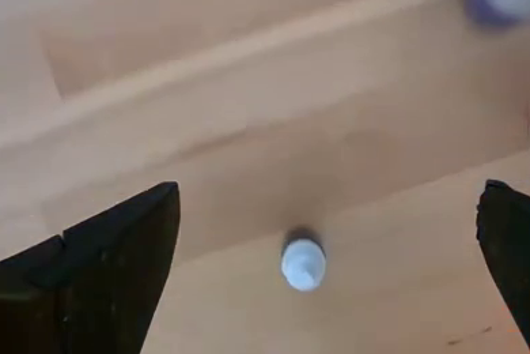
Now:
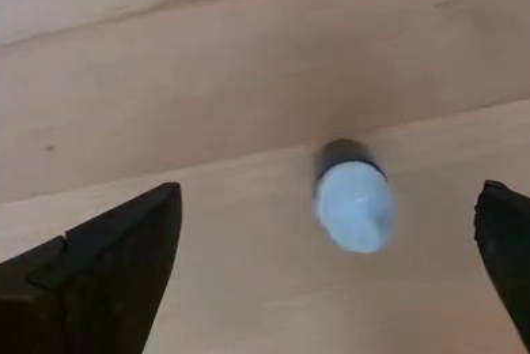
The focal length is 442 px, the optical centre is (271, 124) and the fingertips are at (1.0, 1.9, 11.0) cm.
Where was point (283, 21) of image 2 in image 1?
[255, 157]
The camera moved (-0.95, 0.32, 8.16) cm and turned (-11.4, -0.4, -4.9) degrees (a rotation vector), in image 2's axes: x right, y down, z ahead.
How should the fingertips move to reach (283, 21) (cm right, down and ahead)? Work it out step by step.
Same point in image 1: (255, 157)
Lens distortion: small
Corrected for the turn = (255, 157) rotated by (11.4, 0.4, 4.9) degrees = (259, 67)
Disparity in y = 67 − 21 = 46 px
Pixels from centre = 67 − 124 = -57 px
Depth = (focal length × move down − pixels from centre × move ahead) ÷ disparity = (442 × 0.32 − (-57) × 8.16) ÷ 46 = (141.44 − (-465.12)) ÷ 46 = 606.56 ÷ 46 = 13.2 cm
Right of the camera = (x − centre x) × depth ÷ focal length = (283 − 271) × 13.2 ÷ 442 = 0.4 cm
Down from the camera = (y − centre y) × depth ÷ focal length = (21 − 124) × 13.2 ÷ 442 = -3.1 cm
Offset = (right, down, depth) − fingertips = (0.4, -3.1, 13.2) − (1.0, 1.9, 11.0) = (-0.6, -5.0, 2.2) cm
If I closed now, would that point be between the fingertips? no
